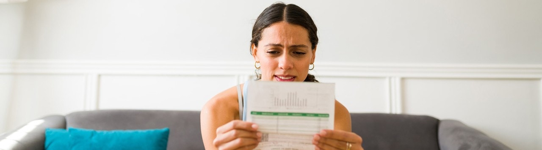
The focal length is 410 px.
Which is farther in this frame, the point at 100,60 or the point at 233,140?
the point at 100,60

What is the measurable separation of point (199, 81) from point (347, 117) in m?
1.22

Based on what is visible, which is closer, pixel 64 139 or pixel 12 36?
pixel 64 139

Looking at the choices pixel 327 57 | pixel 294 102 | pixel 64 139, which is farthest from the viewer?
pixel 327 57

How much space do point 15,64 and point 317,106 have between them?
2.33m

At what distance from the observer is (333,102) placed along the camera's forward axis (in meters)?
1.01

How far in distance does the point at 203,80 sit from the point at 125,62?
498 millimetres

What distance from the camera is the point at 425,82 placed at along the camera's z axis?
241 centimetres

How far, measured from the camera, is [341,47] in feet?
8.09

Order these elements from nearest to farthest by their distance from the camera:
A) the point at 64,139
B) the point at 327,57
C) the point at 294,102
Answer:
the point at 294,102 < the point at 64,139 < the point at 327,57

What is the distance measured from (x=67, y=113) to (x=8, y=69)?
0.45m

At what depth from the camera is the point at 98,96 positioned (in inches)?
100

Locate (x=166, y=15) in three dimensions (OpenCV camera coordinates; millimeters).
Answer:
(-650, -374, 2564)

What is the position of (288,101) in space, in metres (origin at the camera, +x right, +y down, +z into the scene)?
(0.04, 0.06, 1.01)

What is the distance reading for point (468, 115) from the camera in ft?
7.87

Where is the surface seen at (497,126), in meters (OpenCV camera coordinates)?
(1.31, 0.30, 2.39)

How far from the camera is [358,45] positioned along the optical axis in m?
2.46

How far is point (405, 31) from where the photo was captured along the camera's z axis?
245cm

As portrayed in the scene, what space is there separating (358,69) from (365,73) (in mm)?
43

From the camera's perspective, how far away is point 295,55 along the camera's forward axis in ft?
4.39

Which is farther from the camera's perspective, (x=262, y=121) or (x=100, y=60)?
(x=100, y=60)

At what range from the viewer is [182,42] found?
253 centimetres

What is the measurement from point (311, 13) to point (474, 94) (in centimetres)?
107
